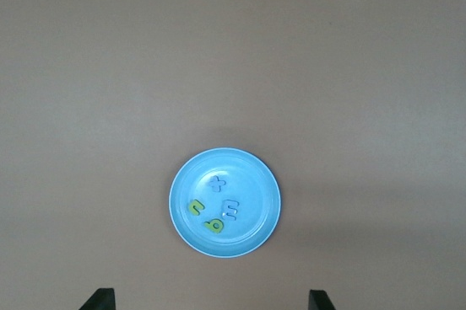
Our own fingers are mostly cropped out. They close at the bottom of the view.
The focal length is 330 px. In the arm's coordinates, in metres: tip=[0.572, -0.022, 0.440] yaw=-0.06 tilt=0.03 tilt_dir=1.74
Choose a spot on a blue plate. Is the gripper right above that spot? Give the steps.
Blue plate: pixel (224, 193)
Where the gripper would land: (228, 203)
Error right in the image ≈ -0.006 m
Error up in the image ≈ 0.019 m
Image right, in the arm's axes = (cos(yaw), sin(yaw)) = (cos(-0.06), sin(-0.06)) = (0.998, -0.060)
Image up, in the arm's axes = (-sin(yaw), cos(yaw)) = (0.060, 0.998)
Move = error right * image right + error up * image up = -0.006 * (0.998, -0.060) + 0.019 * (0.060, 0.998) = (-0.005, 0.019) m
Target = tip + move = (0.572, -0.022) + (-0.005, 0.019) = (0.567, -0.003) m
Distance to move = sqrt((-0.005)^2 + 0.019^2) = 0.01965 m
Lined up (within 0.02 m)? 0.01965 < 0.02, so yes
